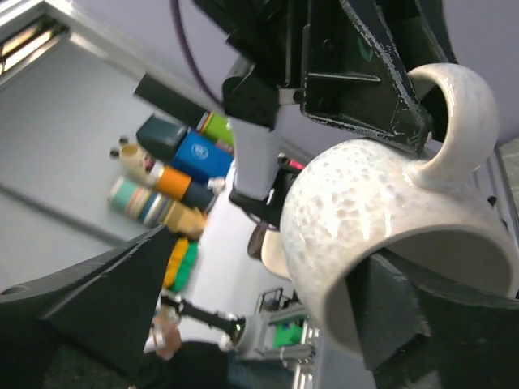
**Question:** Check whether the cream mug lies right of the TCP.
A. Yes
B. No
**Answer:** A

